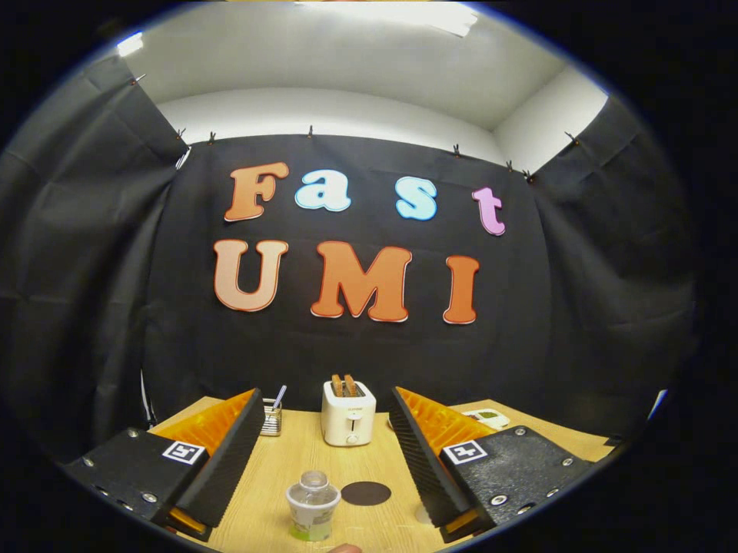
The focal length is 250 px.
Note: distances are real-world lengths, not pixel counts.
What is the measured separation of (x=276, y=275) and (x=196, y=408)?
0.59 meters

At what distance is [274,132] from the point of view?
1110mm

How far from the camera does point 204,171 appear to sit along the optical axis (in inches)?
34.46

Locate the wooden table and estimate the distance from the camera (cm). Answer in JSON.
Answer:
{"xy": [285, 468], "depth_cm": 35.0}

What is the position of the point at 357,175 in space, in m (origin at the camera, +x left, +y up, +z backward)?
(0.034, 0.494, -0.998)

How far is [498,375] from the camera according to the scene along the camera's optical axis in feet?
2.96

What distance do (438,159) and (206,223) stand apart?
115.7 centimetres

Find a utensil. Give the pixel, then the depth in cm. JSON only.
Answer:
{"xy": [274, 406], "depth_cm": 52.8}

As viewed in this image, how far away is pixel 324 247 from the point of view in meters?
0.86

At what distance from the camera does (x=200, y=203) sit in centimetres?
83.3

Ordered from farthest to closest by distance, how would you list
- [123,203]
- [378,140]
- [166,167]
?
[378,140] > [166,167] > [123,203]

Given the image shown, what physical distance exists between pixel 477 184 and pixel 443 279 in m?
0.66

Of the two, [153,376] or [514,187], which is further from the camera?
[514,187]

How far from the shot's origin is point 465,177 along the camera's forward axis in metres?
1.14

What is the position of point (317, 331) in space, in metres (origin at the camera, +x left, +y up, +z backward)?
(0.164, -0.206, -0.792)

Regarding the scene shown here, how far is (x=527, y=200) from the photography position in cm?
121.4

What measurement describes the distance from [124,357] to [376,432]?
0.88 m

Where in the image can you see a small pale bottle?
(314,504)

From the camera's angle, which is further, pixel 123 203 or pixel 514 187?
pixel 514 187

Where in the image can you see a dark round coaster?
[366,493]

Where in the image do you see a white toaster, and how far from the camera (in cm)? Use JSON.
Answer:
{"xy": [348, 413], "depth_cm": 49.6}

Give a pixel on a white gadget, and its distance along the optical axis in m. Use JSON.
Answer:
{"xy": [487, 418], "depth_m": 0.637}

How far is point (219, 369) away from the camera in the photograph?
721mm
